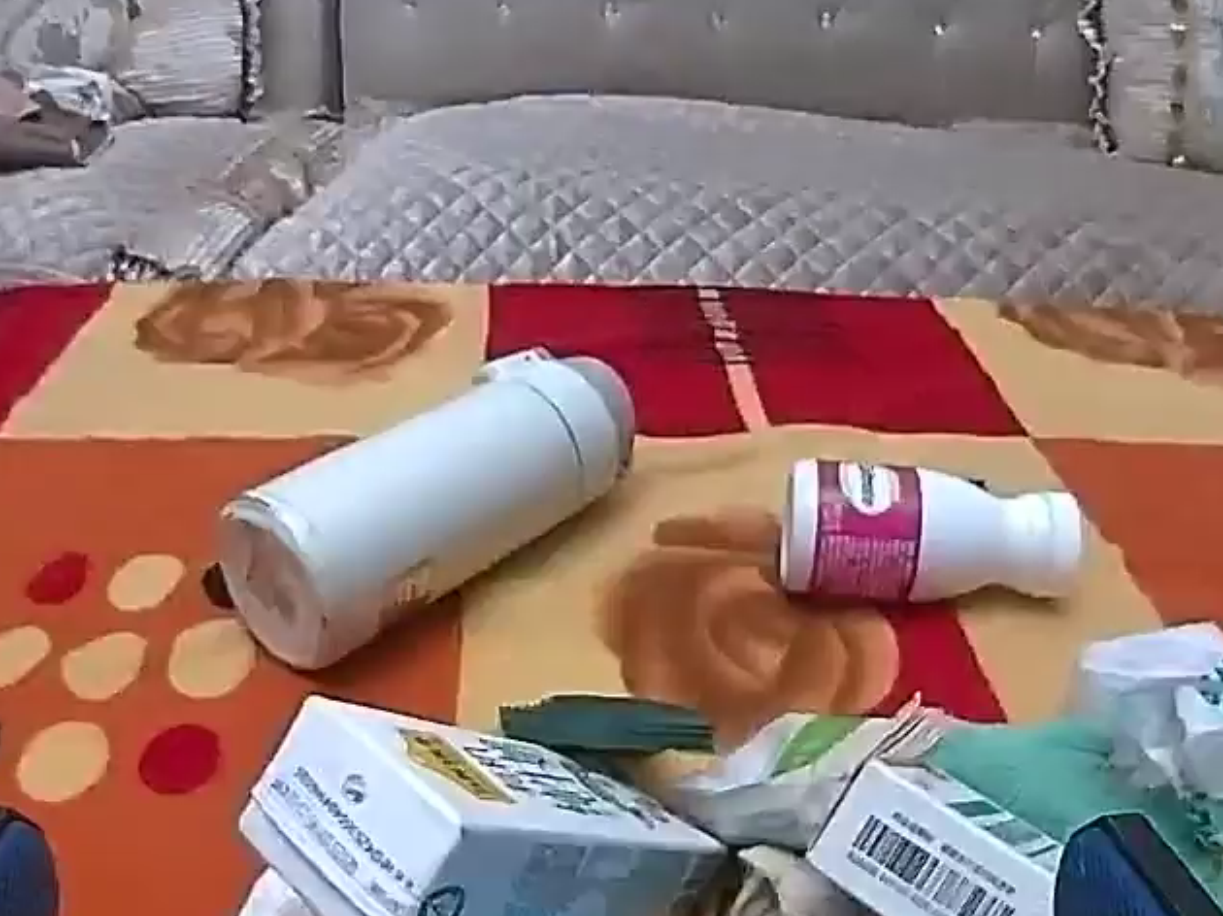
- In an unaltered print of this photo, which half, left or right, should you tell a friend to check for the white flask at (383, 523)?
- left
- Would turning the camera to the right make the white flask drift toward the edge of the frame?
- yes
